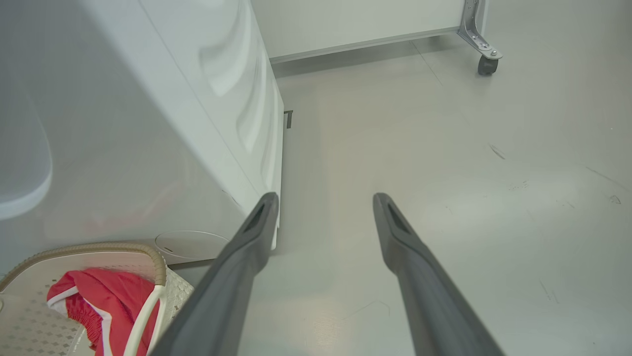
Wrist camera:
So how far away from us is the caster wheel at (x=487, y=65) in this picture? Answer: Approximately 62.1 cm.
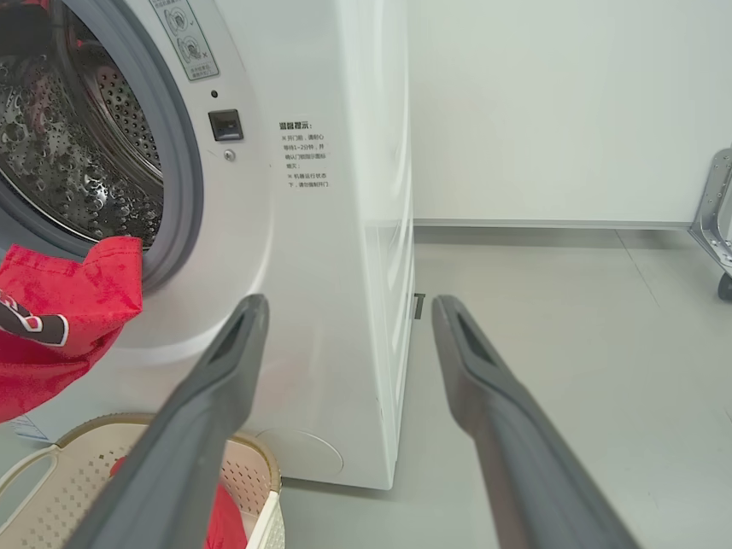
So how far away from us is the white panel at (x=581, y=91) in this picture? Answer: Approximately 78.6 cm.
